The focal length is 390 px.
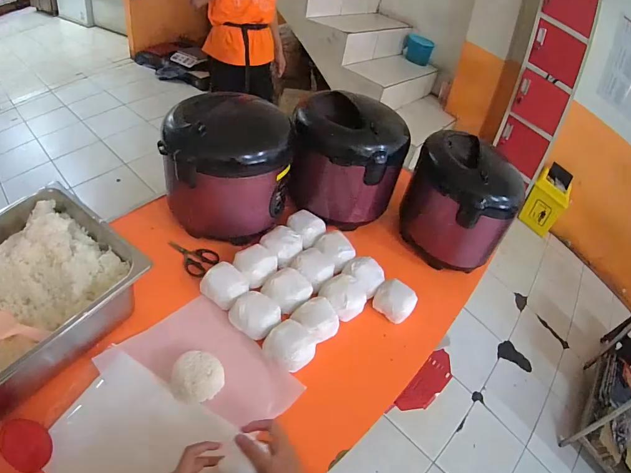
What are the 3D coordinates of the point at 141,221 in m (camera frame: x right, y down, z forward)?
(-0.400, -0.037, 0.826)

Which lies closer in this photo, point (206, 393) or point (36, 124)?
point (206, 393)

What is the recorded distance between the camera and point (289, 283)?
0.715 meters

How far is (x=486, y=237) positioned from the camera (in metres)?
0.784

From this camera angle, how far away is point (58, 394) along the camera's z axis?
1.531 ft

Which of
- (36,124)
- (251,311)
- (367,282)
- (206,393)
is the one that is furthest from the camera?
(36,124)

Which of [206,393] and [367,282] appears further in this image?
[367,282]

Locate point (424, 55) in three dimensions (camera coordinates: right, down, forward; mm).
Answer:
(956, -1400, 2753)

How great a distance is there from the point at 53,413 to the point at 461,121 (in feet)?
9.381

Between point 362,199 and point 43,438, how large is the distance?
2.563ft

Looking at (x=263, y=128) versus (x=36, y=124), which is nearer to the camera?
(x=263, y=128)

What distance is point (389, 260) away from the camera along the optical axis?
85.7 cm

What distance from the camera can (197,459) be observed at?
1.282 feet

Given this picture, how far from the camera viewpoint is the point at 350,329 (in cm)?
70.2

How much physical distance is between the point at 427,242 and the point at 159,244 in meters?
0.592

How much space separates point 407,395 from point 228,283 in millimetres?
839

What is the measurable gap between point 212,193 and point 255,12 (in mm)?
1162

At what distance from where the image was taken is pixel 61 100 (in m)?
2.732

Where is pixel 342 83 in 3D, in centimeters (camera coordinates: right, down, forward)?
(21.1, -93.6, 226.2)

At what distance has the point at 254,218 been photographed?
74.9 centimetres

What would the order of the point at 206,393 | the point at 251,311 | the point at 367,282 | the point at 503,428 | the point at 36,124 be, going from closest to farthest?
the point at 206,393
the point at 251,311
the point at 367,282
the point at 503,428
the point at 36,124

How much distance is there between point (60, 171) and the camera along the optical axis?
1.988 meters

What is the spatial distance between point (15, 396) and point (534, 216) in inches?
129.68
